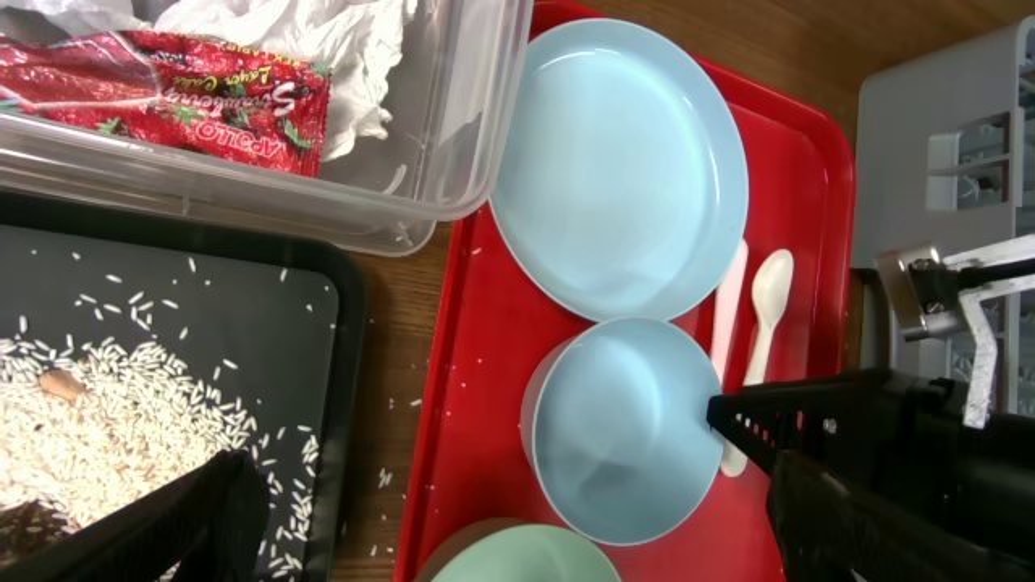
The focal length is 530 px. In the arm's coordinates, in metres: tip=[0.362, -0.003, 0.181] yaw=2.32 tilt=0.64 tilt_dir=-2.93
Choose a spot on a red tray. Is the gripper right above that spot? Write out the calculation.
Red tray: pixel (502, 328)
Going straight down, the gripper lands at: (386, 383)
Offset right in the picture: about 0.063 m
Offset up in the picture: about 0.030 m
Picture right, in the arm's axes = (cos(yaw), sin(yaw)) = (cos(2.32), sin(2.32)) = (-0.681, 0.732)
Picture up, in the arm's axes = (-sin(yaw), cos(yaw)) = (-0.732, -0.681)
Move = offset right * picture right + offset up * picture up = 0.063 * (-0.681, 0.732) + 0.030 * (-0.732, -0.681) = (-0.065, 0.026) m
New position = tip + move = (0.362, -0.003) + (-0.065, 0.026) = (0.297, 0.023) m
Distance to move = sqrt((-0.065)^2 + 0.026^2) = 0.070 m
Lined up (within 0.02 m)? 0.070 >= 0.02, so no
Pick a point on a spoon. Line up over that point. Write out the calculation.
Spoon: pixel (770, 288)
Going straight down, the gripper lands at: (386, 383)
Offset right in the picture: about 0.257 m
Offset up in the picture: about 0.060 m
Picture right, in the arm's axes = (cos(yaw), sin(yaw)) = (cos(2.32), sin(2.32)) = (-0.681, 0.732)
Picture up, in the arm's axes = (-sin(yaw), cos(yaw)) = (-0.732, -0.681)
Move = offset right * picture right + offset up * picture up = 0.257 * (-0.681, 0.732) + 0.060 * (-0.732, -0.681) = (-0.219, 0.147) m
New position = tip + move = (0.362, -0.003) + (-0.219, 0.147) = (0.143, 0.144) m
Distance to move = sqrt((-0.219)^2 + 0.147^2) = 0.264 m
Already lined up (within 0.02 m)? 0.264 >= 0.02, so no
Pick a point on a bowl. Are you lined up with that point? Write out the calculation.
Bowl: pixel (623, 445)
Going straight down, the gripper lands at: (386, 383)
Offset right in the picture: about 0.139 m
Offset up in the picture: about -0.038 m
Picture right, in the arm's axes = (cos(yaw), sin(yaw)) = (cos(2.32), sin(2.32)) = (-0.681, 0.732)
Picture up, in the arm's axes = (-sin(yaw), cos(yaw)) = (-0.732, -0.681)
Move = offset right * picture right + offset up * picture up = 0.139 * (-0.681, 0.732) + (-0.038) * (-0.732, -0.681) = (-0.067, 0.128) m
New position = tip + move = (0.362, -0.003) + (-0.067, 0.128) = (0.295, 0.125) m
Distance to move = sqrt((-0.067)^2 + 0.128^2) = 0.144 m
Lined up (within 0.02 m)? 0.144 >= 0.02, so no
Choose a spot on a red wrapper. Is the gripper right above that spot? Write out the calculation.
Red wrapper: pixel (191, 94)
Going straight down, the gripper lands at: (386, 383)
Offset right in the picture: about -0.088 m
Offset up in the picture: about 0.124 m
Picture right, in the arm's axes = (cos(yaw), sin(yaw)) = (cos(2.32), sin(2.32)) = (-0.681, 0.732)
Picture up, in the arm's axes = (-sin(yaw), cos(yaw)) = (-0.732, -0.681)
Move = offset right * picture right + offset up * picture up = -0.088 * (-0.681, 0.732) + 0.124 * (-0.732, -0.681) = (-0.031, -0.149) m
New position = tip + move = (0.362, -0.003) + (-0.031, -0.149) = (0.331, -0.152) m
Distance to move = sqrt((-0.031)^2 + (-0.149)^2) = 0.152 m
Lined up (within 0.02 m)? 0.152 >= 0.02, so no
